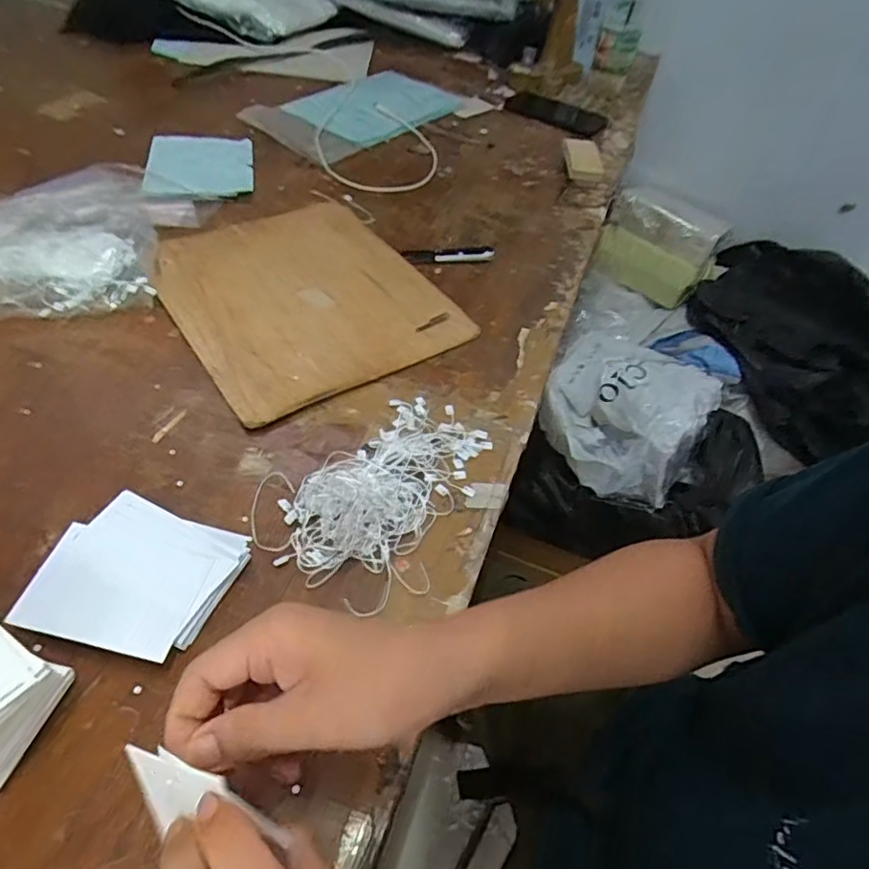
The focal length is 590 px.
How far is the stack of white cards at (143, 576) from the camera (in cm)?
38.2
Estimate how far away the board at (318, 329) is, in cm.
60.1
